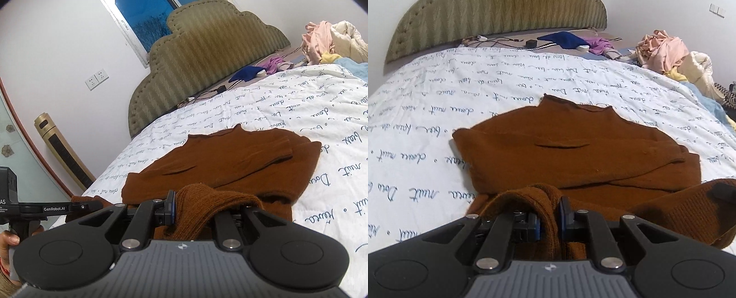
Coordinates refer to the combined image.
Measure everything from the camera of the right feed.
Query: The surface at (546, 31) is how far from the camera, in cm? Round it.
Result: Approximately 143 centimeters.
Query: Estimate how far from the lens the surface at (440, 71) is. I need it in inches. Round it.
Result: Approximately 20 inches.
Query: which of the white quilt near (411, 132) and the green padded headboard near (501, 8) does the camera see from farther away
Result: The green padded headboard.
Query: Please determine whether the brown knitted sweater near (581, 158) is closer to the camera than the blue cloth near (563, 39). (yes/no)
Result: Yes.
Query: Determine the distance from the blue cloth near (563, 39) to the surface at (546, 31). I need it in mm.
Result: Approximately 451 millimeters.
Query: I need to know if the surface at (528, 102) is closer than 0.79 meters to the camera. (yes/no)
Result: Yes.
